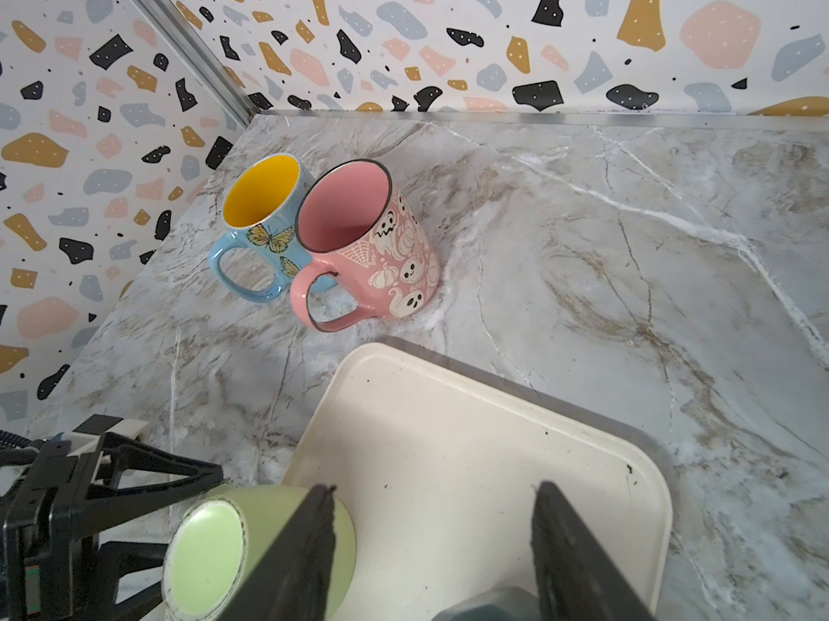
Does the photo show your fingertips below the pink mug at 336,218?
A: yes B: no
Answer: A: yes
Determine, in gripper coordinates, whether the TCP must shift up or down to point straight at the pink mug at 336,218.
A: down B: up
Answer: A: down
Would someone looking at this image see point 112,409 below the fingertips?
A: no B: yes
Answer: A: no
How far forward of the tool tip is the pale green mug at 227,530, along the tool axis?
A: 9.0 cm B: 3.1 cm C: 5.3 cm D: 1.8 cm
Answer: A: 9.0 cm
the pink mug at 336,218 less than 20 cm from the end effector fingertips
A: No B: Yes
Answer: A: No
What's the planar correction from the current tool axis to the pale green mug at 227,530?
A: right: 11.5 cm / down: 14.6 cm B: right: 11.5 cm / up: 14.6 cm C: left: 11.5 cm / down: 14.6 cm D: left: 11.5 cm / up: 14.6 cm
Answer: C: left: 11.5 cm / down: 14.6 cm
